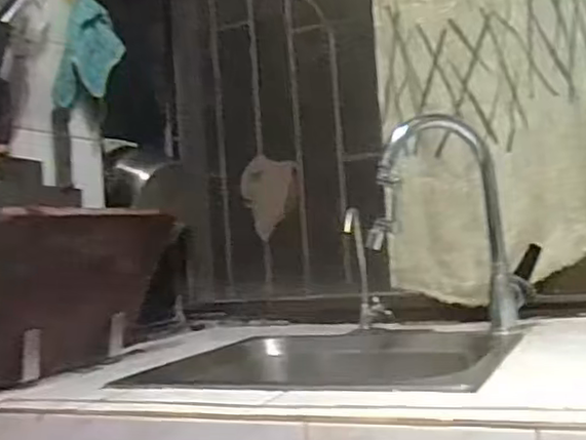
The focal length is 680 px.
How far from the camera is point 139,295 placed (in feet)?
3.699

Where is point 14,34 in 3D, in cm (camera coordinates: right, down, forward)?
(-40.5, -27.2, 103.0)

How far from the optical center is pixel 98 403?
0.839 meters

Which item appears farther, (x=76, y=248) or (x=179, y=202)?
(x=179, y=202)

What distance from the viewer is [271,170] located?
60.23 inches

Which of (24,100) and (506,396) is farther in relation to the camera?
(24,100)

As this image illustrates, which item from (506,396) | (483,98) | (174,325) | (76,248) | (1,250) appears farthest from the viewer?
(174,325)

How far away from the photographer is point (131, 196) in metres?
1.286

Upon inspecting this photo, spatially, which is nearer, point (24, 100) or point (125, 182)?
point (24, 100)

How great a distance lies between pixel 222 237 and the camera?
1616 millimetres

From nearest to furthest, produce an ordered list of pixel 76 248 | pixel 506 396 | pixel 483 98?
1. pixel 506 396
2. pixel 76 248
3. pixel 483 98

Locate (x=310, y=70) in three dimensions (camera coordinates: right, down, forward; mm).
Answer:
(40, -337, 1526)

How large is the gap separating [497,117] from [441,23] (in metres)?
0.212

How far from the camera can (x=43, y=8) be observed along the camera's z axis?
108.9 centimetres

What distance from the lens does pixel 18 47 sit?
1.026 m

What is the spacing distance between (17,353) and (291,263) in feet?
2.283

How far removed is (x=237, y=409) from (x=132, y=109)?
87.3 cm

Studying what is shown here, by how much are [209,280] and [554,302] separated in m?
0.770

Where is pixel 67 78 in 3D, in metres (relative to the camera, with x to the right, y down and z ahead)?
(-0.356, -0.225, 1.109)

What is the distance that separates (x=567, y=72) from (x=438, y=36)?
0.244m

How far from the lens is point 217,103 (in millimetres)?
1604

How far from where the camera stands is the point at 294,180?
1.510 m

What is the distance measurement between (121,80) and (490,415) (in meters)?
1.098
